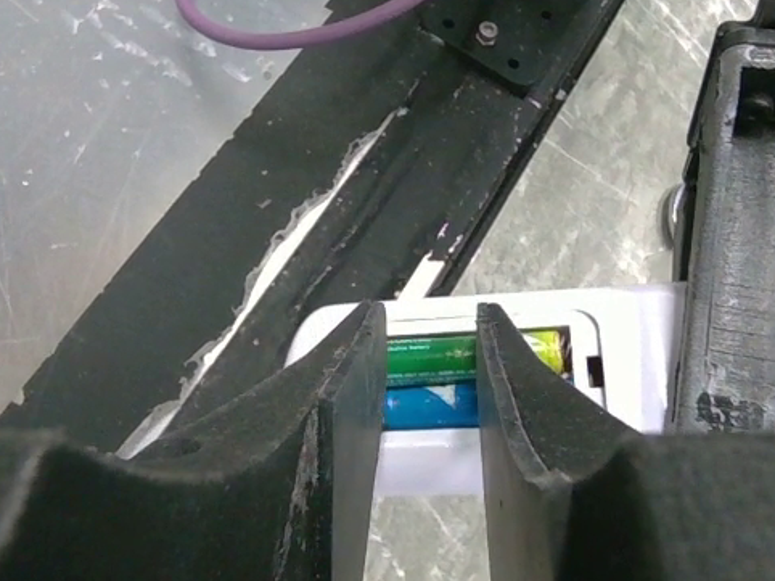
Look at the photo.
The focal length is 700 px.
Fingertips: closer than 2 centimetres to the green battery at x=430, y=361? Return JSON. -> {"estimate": true}
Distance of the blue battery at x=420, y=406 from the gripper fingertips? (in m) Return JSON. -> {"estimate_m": 0.019}
